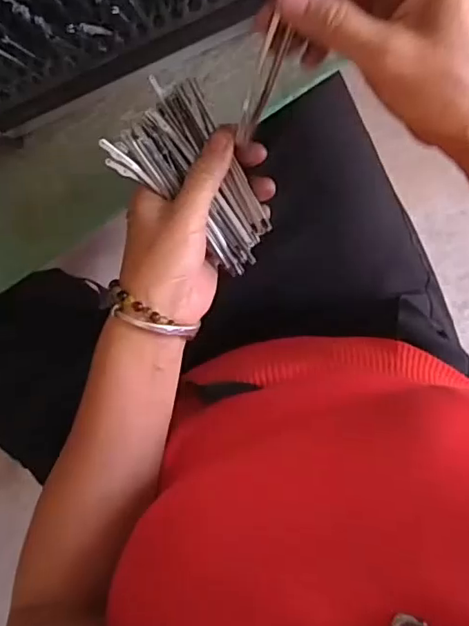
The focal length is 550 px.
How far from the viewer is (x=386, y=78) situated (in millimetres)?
256

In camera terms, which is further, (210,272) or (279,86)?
(279,86)

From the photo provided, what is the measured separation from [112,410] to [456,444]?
0.619 feet

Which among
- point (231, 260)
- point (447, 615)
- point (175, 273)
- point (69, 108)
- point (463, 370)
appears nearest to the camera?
point (447, 615)

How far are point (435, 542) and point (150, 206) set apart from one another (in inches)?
8.75

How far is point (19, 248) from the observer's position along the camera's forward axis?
1.414ft

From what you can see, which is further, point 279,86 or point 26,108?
point 279,86

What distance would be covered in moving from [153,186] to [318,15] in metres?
0.133

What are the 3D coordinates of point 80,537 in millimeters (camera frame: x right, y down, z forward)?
(-92, 131, 330)

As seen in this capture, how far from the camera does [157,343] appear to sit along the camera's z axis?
0.335 m

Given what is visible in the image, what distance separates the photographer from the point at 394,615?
0.231 metres

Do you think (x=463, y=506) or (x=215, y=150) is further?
(x=215, y=150)

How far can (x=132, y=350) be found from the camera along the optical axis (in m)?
0.330

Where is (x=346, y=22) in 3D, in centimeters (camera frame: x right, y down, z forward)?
(5.1, -13.5, 25.1)

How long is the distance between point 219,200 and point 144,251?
0.058 m

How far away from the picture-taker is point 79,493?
0.336m

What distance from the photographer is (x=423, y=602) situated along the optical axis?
9.11 inches

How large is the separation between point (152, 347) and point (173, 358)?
20mm

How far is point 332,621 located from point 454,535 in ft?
0.201

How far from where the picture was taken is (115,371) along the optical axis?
0.332 metres

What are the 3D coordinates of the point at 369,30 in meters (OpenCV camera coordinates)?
(0.061, -0.130, 0.249)

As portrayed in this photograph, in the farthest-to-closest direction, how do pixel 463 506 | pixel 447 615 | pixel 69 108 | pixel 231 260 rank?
pixel 69 108
pixel 231 260
pixel 463 506
pixel 447 615

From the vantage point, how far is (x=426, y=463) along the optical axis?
0.279 meters
